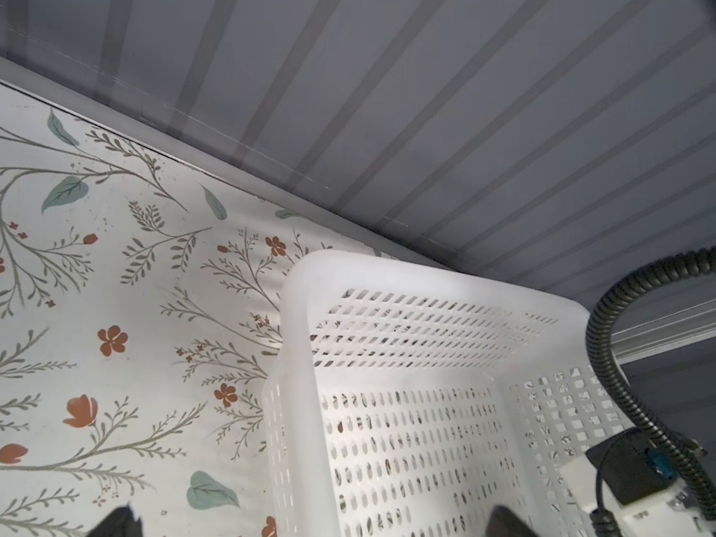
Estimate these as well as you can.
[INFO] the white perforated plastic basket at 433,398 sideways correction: 11.2 centimeters to the right
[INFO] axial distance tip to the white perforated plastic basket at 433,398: 22.0 centimeters
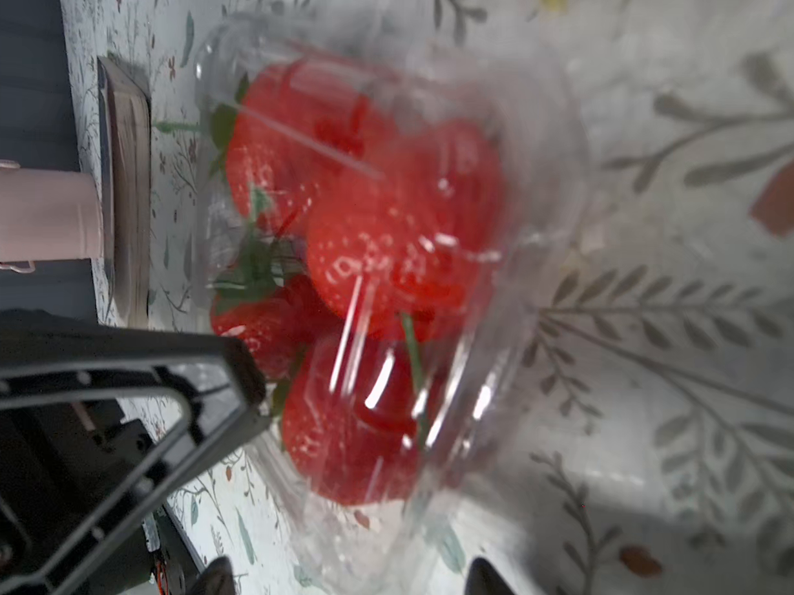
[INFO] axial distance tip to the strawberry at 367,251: 1.8 centimeters
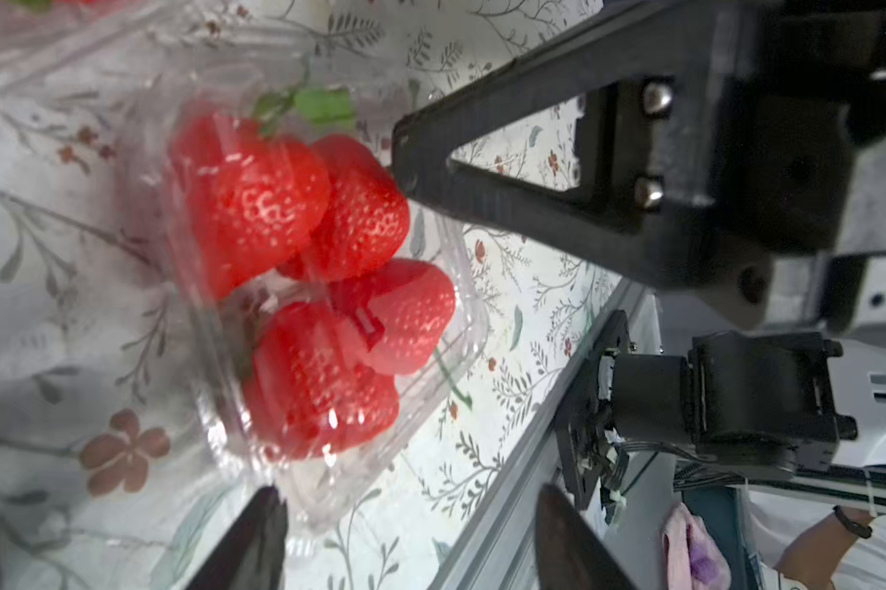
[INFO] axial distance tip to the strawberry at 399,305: 5.4 centimeters
